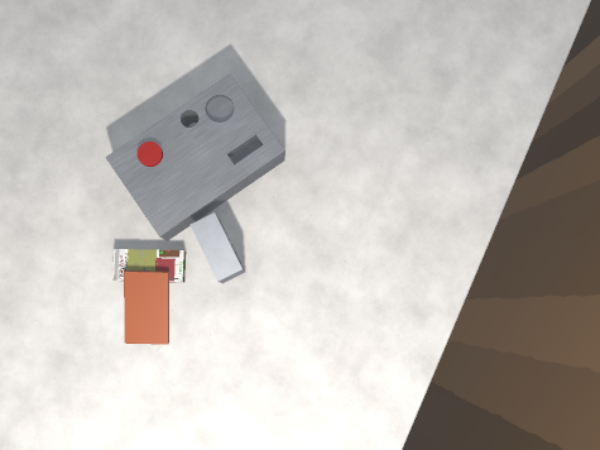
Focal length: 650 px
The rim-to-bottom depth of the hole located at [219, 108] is 10mm.
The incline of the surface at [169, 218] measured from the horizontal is 1 deg.
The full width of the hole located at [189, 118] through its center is 26mm.
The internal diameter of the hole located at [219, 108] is 42mm.
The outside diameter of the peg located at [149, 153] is 36mm.
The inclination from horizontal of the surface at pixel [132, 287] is 14 deg.
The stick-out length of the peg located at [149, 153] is 8mm.
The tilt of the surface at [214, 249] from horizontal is 0 deg.
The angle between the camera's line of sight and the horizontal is 83 deg.
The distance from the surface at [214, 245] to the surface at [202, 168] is 114mm.
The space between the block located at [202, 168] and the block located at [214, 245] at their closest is 13mm.
